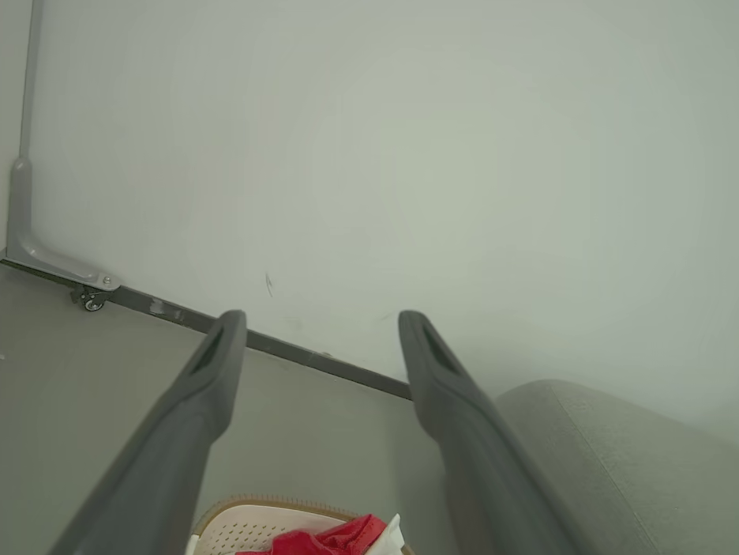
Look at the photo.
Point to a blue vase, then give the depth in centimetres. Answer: No blue vase in this image.
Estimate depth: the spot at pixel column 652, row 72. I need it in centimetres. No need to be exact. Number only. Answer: 68
